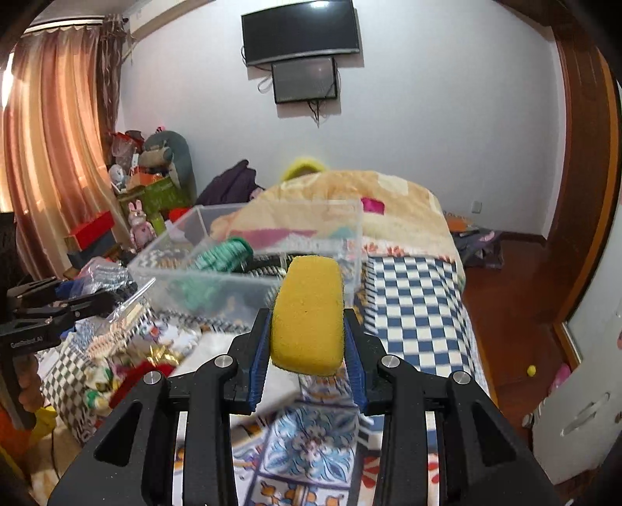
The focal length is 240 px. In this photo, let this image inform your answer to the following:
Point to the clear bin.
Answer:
[218, 269]

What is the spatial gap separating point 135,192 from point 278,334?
5.811 ft

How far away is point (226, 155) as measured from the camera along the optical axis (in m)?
1.597

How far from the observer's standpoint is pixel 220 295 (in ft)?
0.710

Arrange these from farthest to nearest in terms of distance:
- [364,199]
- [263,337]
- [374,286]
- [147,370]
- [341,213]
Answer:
[364,199] → [341,213] → [374,286] → [147,370] → [263,337]

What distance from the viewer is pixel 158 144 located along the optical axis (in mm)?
1471

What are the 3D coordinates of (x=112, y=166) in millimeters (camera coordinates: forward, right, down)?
(1437, -1615, -778)

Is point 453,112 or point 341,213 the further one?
point 453,112

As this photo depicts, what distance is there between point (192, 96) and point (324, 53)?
1.007 m

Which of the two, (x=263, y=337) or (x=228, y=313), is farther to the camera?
(x=228, y=313)

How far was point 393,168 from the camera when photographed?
1.444 m

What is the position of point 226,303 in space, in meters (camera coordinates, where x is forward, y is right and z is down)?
(0.223, -0.075, 0.044)

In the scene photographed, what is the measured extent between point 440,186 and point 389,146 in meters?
0.458

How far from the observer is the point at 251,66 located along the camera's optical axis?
1203 mm

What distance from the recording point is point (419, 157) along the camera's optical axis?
53.51 inches

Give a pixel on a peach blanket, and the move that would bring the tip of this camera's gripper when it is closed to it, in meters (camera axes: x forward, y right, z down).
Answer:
(353, 186), offset (0.665, 0.170, -0.283)

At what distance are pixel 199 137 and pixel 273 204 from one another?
5.443 feet

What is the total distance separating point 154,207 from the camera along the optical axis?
1.402 meters

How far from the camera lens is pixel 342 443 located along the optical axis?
0.138m
